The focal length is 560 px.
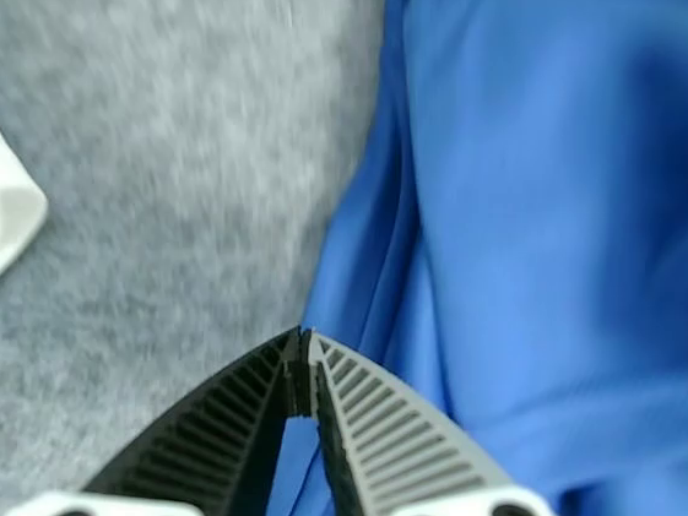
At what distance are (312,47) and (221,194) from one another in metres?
0.04

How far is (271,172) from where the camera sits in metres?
0.13

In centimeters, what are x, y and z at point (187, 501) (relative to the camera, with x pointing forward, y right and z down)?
(8.1, -2.3, 3.5)

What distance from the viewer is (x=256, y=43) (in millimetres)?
130

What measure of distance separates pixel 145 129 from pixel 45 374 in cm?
6.3

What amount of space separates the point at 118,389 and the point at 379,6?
0.11 metres

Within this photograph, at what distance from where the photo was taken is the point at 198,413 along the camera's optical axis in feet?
0.32

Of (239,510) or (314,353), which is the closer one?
(239,510)

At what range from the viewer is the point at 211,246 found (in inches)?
5.18

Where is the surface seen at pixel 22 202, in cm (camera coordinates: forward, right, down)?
(12.1, -7.1, -1.2)

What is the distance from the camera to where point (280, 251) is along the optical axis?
13.3 centimetres

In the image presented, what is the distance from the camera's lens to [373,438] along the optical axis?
0.309 feet

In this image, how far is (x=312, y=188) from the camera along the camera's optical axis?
133 mm

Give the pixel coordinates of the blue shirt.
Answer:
(527, 213)

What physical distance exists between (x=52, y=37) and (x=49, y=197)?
0.120 feet

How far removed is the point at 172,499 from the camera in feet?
0.27

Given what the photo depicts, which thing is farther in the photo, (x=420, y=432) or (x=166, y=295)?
(x=166, y=295)
